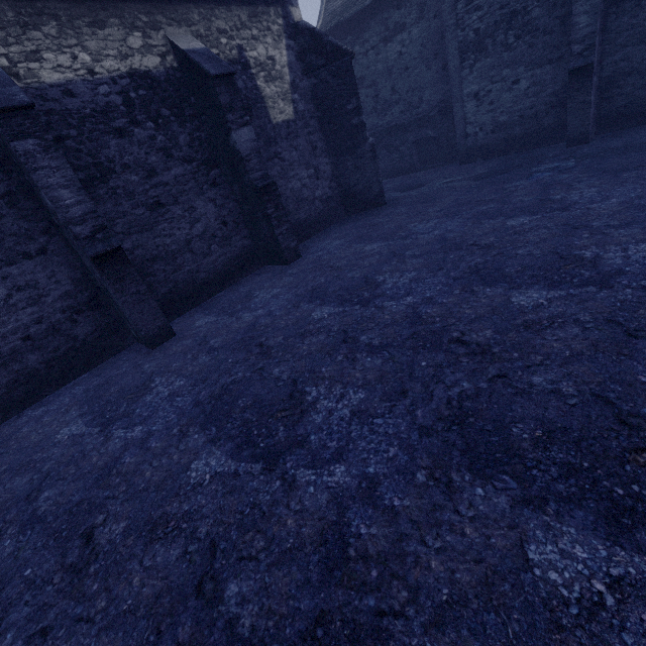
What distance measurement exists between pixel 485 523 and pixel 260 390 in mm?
3117

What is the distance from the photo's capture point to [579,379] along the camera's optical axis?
10.2ft

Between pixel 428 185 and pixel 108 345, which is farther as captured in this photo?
pixel 428 185

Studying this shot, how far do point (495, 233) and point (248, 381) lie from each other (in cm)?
577

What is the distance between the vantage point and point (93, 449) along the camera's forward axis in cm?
468

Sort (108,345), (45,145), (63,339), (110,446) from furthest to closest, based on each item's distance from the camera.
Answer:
(108,345), (63,339), (45,145), (110,446)

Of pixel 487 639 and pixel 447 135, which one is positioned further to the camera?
pixel 447 135

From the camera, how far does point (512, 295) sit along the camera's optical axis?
4.66 metres

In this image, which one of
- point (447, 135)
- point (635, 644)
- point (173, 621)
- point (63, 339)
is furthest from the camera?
point (447, 135)

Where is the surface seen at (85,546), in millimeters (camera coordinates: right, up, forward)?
(-2410, -2267, 3275)

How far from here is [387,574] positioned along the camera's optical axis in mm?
2262

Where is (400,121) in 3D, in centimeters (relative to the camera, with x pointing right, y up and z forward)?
(376, 981, 1573)

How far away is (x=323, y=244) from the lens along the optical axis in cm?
1032

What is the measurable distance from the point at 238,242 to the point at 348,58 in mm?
6884

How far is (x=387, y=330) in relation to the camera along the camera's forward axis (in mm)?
4910

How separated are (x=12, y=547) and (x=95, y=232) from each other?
5.14 meters

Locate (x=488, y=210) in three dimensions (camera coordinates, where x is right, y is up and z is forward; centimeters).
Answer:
(416, 283, 813)

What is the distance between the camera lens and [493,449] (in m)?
2.79

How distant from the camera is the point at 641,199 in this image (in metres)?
5.96

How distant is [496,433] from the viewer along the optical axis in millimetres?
2910

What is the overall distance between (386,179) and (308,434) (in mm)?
17346

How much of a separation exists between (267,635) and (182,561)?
1066 millimetres
